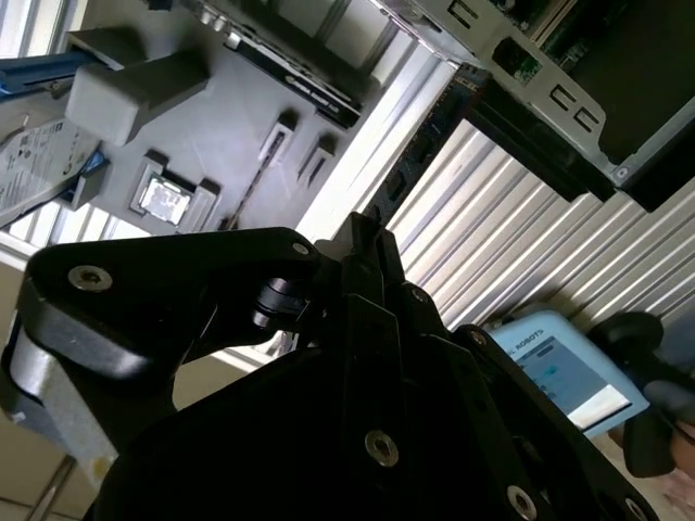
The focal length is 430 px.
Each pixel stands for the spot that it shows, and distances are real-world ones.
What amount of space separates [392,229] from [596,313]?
9.58 inches

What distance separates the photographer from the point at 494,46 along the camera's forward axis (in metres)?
0.161

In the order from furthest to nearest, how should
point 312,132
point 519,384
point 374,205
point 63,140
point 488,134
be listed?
point 312,132, point 63,140, point 488,134, point 374,205, point 519,384

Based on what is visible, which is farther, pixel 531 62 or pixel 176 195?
pixel 176 195

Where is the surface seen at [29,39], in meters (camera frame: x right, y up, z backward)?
(-0.231, 0.161, -0.311)

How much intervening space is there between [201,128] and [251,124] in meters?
0.040

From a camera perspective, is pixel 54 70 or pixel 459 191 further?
pixel 459 191

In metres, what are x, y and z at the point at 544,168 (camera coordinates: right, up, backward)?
(0.102, 0.047, -0.220)

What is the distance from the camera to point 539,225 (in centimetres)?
39.1

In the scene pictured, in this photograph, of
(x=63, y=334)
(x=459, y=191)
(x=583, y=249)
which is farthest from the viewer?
(x=583, y=249)

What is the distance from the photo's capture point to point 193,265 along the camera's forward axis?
8.6 cm

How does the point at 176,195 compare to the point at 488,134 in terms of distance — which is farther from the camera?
the point at 176,195

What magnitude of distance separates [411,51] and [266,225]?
0.603 ft

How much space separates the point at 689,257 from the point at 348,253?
1.441ft

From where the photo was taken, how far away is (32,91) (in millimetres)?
224

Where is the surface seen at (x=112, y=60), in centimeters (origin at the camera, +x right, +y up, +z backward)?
(-15.3, 13.1, -27.8)

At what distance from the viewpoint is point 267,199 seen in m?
0.370

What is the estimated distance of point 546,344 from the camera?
1.375 feet

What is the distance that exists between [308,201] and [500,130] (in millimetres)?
197

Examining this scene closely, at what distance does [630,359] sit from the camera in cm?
43.6

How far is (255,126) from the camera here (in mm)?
337

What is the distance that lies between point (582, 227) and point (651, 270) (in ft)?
0.319

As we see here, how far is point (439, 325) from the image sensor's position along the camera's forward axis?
4.45 inches
